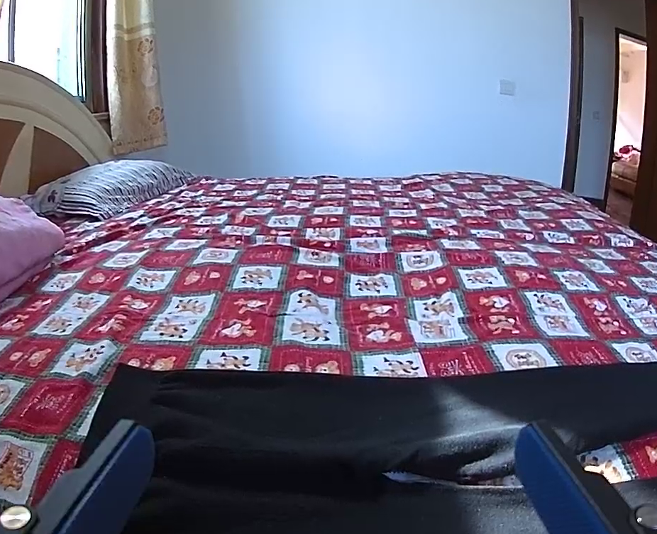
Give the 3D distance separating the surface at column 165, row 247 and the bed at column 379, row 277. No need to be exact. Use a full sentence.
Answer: The direct distance between the surface at column 165, row 247 and the bed at column 379, row 277 works out to 452 mm.
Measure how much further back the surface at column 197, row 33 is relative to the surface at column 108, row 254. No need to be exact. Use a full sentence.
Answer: The offset in depth of the surface at column 197, row 33 relative to the surface at column 108, row 254 is 1360 mm.
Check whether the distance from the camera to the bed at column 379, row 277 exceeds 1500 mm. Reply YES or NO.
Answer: NO
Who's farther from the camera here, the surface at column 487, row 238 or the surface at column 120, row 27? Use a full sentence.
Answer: Seen from the camera, of the surface at column 487, row 238 and the surface at column 120, row 27 the further one is the surface at column 120, row 27.
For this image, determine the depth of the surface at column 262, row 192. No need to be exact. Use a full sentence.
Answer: The surface at column 262, row 192 lies at roughly 1388 mm from the camera.
